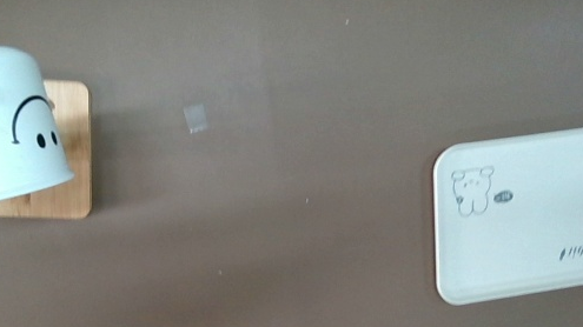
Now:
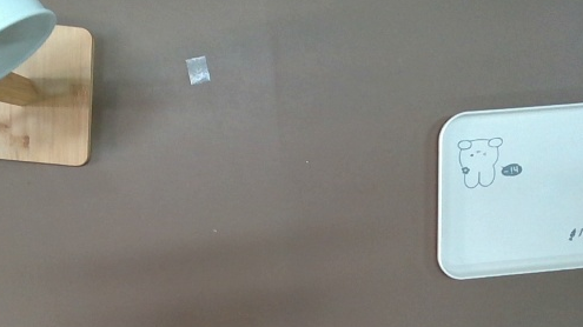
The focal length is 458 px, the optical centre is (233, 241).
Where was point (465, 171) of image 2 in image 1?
[459, 200]
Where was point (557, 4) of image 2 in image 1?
[540, 37]
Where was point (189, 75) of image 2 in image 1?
[187, 124]
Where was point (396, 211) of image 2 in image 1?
[395, 242]
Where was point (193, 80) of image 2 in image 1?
[192, 128]
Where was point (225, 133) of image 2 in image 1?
[225, 177]
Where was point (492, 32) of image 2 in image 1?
[481, 66]
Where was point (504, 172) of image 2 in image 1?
[496, 199]
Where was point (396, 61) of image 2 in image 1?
[389, 99]
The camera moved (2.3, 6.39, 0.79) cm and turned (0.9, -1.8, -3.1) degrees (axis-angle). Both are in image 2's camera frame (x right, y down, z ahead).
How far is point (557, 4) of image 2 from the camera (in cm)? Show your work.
In image 1: (540, 37)
Lens distortion: small
Without the rotation = (540, 37) rotated by (-0.9, 1.8, 3.1) degrees = (570, 59)
Parallax in y = 59 - 4 = 55 px
Pixels from centre = 59 - 241 = -182 px
Depth = (focal length × move down - pixels from centre × move ahead) / parallax = (458 × 6.39 - (-182) × 0.79) / 55 = (2926.62 - (-143.78)) / 55 = 3070.4 / 55 = 55.8 cm
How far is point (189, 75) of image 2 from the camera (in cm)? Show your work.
In image 1: (187, 124)
Lens distortion: small
Without the rotation = (187, 124) rotated by (-0.9, 1.8, 3.1) degrees = (208, 130)
Parallax in y = 130 - 75 = 55 px
Pixels from centre = 130 - 241 = -111 px
Depth = (focal length × move down - pixels from centre × move ahead) / parallax = (458 × 6.39 - (-111) × 0.79) / 55 = (2926.62 - (-87.69)) / 55 = 3014.31 / 55 = 54.8 cm
